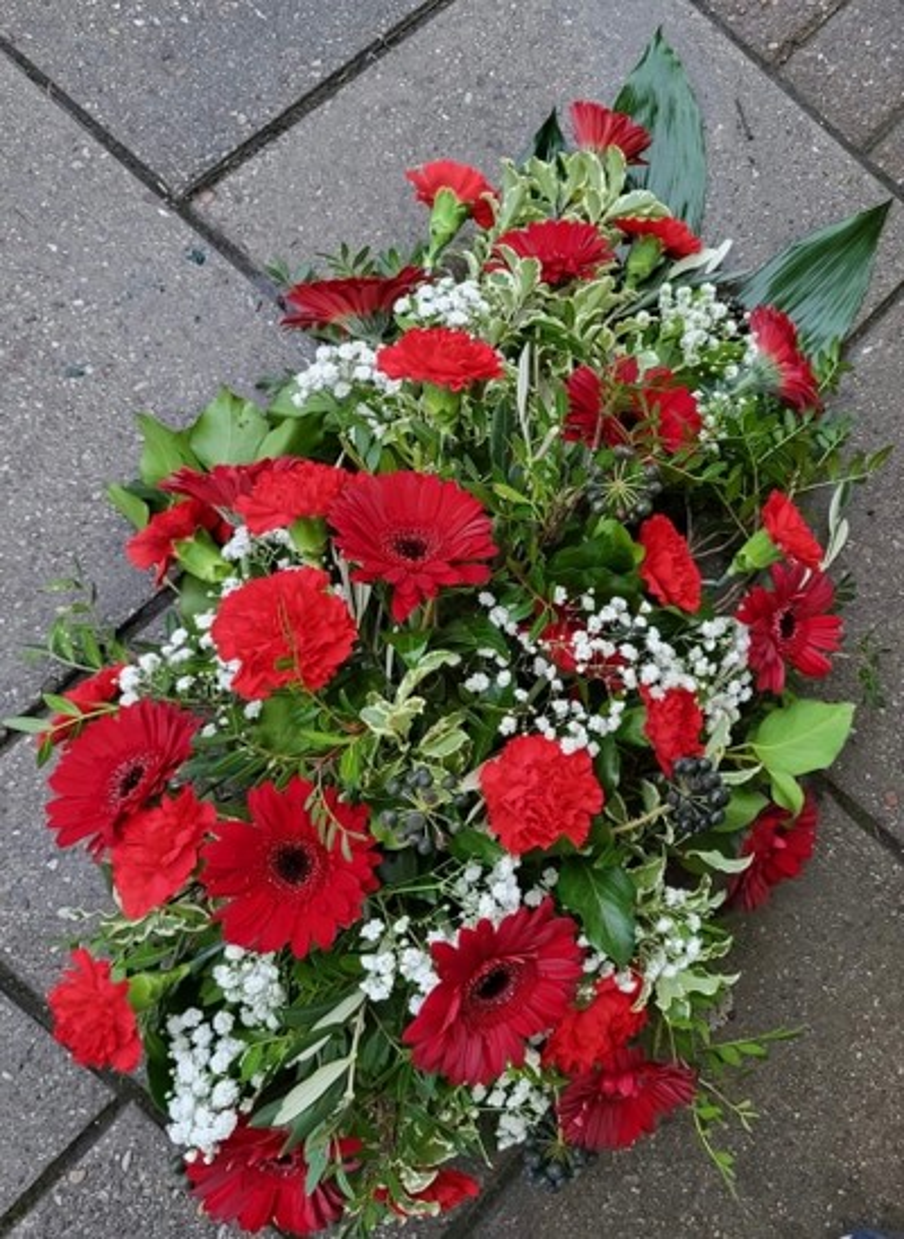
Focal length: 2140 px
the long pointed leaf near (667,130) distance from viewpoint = 48 inches
